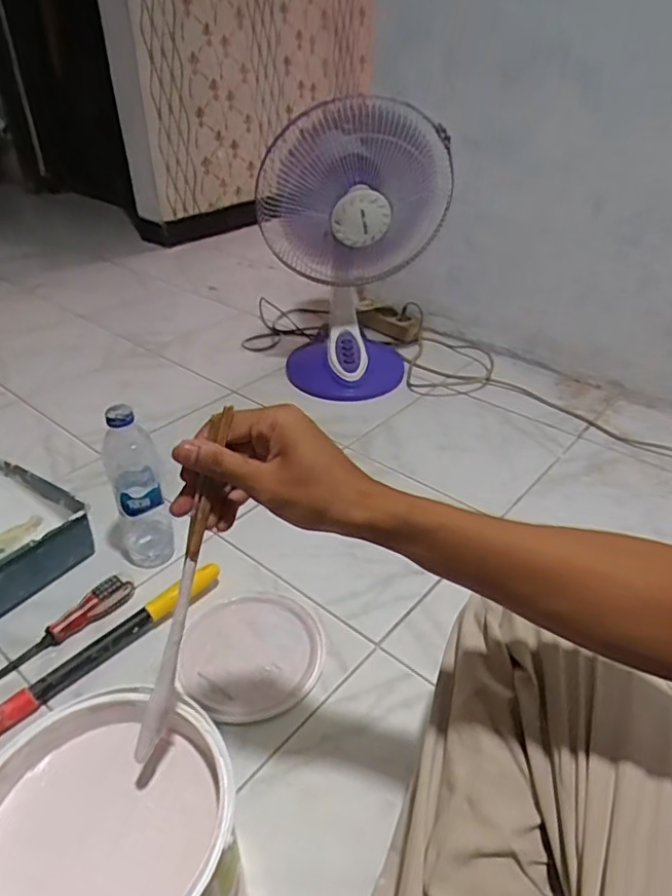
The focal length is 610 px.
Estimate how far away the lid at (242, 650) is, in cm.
72.5
